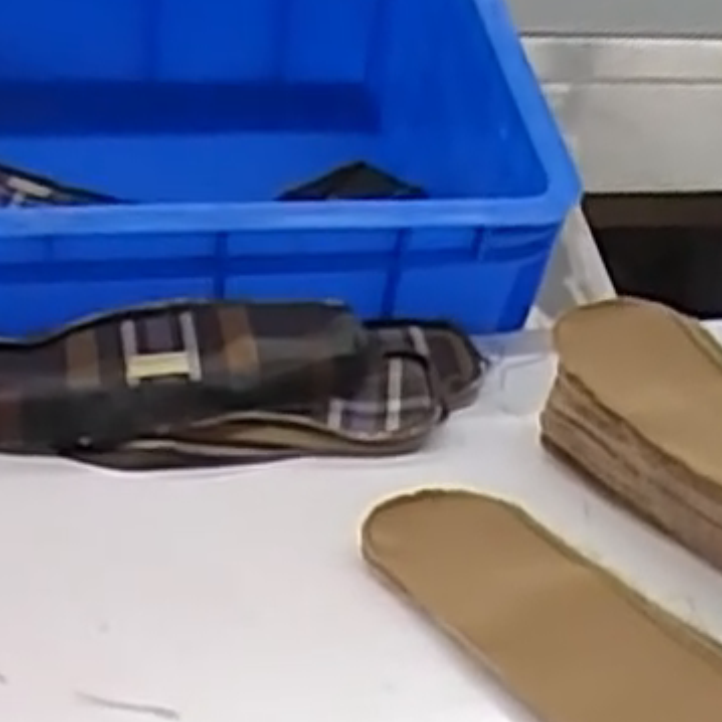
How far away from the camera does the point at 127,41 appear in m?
0.92

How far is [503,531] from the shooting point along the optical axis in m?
0.52

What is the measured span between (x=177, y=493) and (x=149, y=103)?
0.49 metres

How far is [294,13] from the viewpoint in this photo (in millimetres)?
928

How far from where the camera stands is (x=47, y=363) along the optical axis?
0.59 m

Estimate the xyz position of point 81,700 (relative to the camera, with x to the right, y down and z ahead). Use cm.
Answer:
(-8.9, 10.9, 42.7)

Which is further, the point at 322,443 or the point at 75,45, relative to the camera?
the point at 75,45

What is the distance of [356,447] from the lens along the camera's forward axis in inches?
22.39

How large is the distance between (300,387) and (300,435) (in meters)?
0.02

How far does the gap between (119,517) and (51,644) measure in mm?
85

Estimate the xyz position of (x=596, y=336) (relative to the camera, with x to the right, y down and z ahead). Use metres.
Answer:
(0.105, -0.011, 0.584)

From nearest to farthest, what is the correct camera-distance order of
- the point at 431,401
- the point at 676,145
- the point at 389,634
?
the point at 389,634 → the point at 431,401 → the point at 676,145

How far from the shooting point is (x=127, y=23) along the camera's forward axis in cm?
91.2

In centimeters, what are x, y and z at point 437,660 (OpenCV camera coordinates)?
(2.6, 10.1, 43.9)

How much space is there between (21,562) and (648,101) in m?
0.72

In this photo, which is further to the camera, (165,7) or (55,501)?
(165,7)

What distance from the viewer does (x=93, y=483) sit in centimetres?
55.6

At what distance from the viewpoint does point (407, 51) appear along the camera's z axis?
3.110 ft

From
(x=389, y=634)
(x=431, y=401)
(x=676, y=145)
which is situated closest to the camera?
(x=389, y=634)

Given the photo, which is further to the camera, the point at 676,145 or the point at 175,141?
the point at 676,145

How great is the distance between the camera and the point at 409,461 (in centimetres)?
56.8

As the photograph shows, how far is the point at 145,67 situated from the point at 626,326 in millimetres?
486

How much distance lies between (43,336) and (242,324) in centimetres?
9.1
